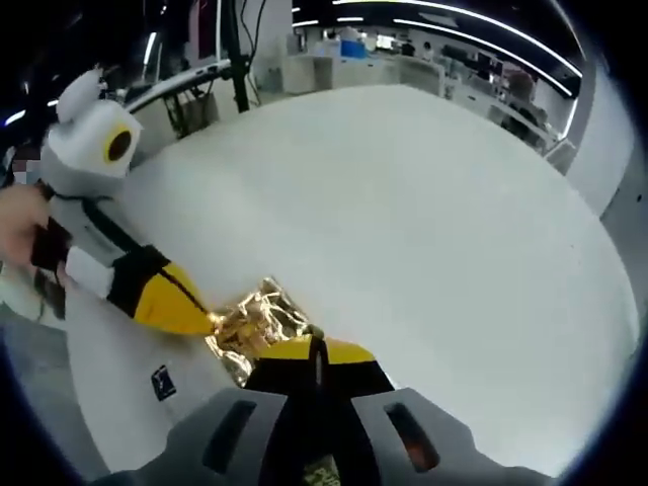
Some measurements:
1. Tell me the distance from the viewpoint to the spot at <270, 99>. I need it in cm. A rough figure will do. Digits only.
272
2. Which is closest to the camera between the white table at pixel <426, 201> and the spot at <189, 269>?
spot at <189, 269>
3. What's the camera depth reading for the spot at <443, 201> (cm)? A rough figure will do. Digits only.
20
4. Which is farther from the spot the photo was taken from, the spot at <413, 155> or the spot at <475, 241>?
spot at <413, 155>
